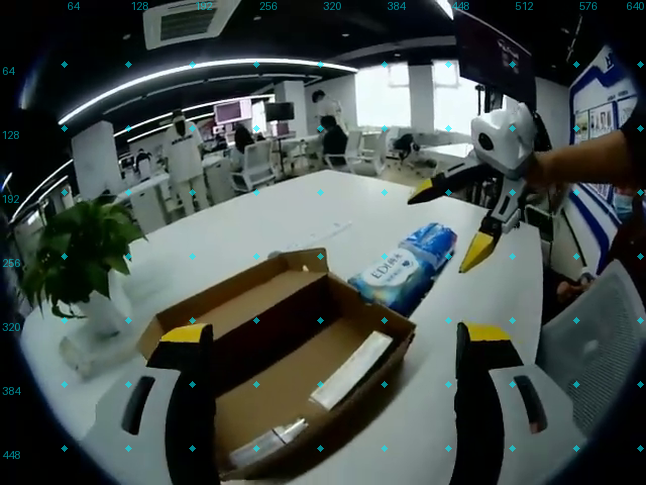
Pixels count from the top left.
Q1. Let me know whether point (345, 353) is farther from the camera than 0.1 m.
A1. Yes.

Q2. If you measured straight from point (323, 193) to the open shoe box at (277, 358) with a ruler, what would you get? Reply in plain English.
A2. As the crow flies, point (323, 193) to the open shoe box at (277, 358) is 0.71 m.

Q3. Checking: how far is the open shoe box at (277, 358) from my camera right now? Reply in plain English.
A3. The open shoe box at (277, 358) lies at roughly 0.27 m from the camera.

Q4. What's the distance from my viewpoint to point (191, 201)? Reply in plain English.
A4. The estimated depth of point (191, 201) from the camera is 2.27 m.

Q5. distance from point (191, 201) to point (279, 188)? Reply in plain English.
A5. The distance separating point (191, 201) and point (279, 188) is roughly 1.99 m.

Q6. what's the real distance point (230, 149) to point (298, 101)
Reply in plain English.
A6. distance from point (230, 149) to point (298, 101) is roughly 4.22 m

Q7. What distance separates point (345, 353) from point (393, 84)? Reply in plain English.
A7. The straight-line distance between point (345, 353) and point (393, 84) is 5.84 m.

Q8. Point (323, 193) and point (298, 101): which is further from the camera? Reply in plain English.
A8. Between point (298, 101) and point (323, 193), the one that lies farther from the camera is point (298, 101).

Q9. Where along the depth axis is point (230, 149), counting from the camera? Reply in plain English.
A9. In this image, the depth of point (230, 149) is roughly 2.81 m.

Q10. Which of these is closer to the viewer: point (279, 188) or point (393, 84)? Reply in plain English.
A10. Between point (279, 188) and point (393, 84), the one more in the foreground is point (279, 188).

